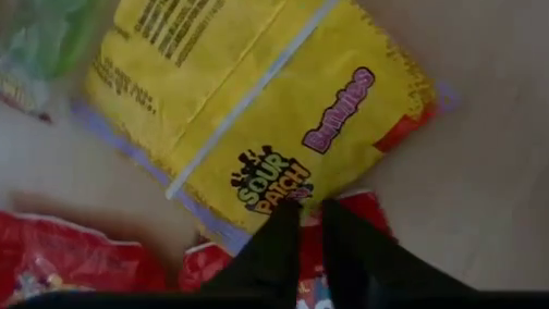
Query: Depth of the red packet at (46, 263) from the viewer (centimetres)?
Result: 12.8 cm from the camera.
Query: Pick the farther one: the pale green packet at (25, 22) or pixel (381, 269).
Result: The pale green packet at (25, 22) is further away.
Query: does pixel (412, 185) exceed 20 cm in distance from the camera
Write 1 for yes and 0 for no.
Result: 0
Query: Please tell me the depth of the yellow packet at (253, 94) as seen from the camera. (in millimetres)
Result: 88 mm.
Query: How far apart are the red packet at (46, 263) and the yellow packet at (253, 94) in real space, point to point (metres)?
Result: The distance is about 0.104 m.
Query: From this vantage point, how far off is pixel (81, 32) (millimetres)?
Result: I'd say 98 mm.
